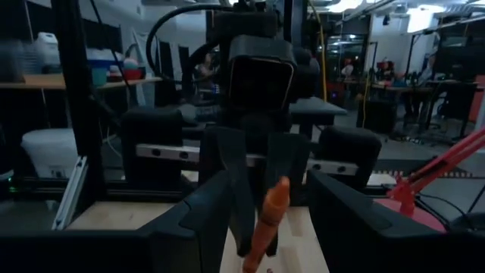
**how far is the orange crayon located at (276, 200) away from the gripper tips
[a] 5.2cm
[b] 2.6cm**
[b] 2.6cm

